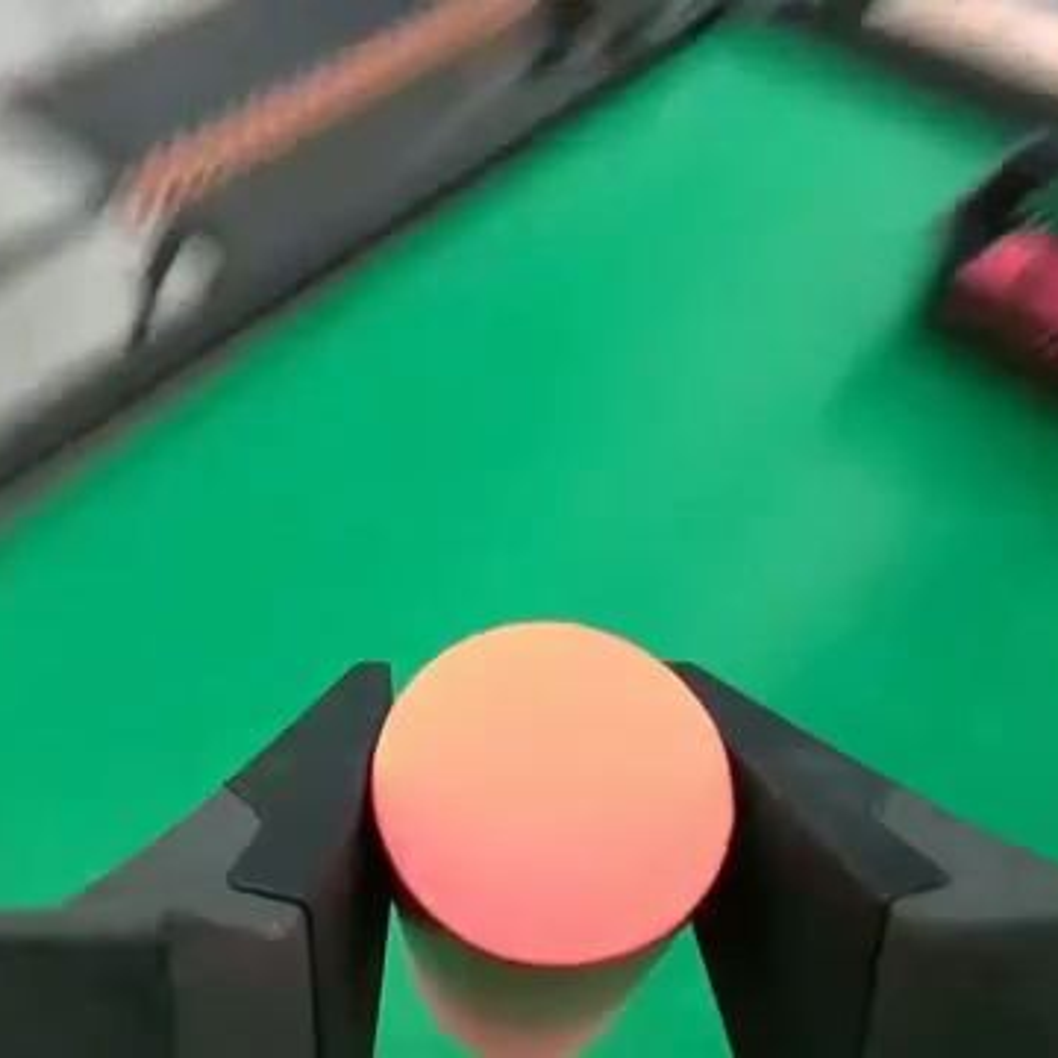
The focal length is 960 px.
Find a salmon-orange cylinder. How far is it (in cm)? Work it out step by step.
Position in the image: (553, 792)
Edges: (398, 875), (731, 790)
Size in pixels = √((731 − 398)² + (875 − 790)²) = 344 px
Physical size ≈ 2.7 cm
Depth = focal length × physical size ÷ size in pixels = 960 × 2.7 ÷ 344 = 7.5 cm
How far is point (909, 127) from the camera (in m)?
0.528
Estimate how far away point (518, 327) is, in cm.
41.1
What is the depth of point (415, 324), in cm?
40.7
